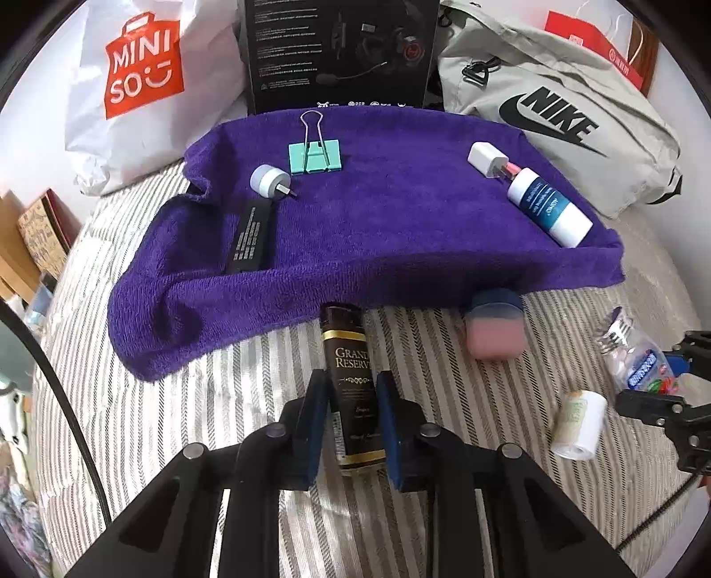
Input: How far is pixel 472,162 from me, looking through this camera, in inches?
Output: ~8.6 inches
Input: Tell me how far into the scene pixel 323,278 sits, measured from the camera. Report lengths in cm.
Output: ~11.3 centimetres
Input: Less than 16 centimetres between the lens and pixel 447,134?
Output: no
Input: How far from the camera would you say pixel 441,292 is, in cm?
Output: ~13.0 centimetres
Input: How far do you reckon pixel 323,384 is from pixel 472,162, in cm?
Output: ~24.2 centimetres
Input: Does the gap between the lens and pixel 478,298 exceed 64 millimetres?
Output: yes
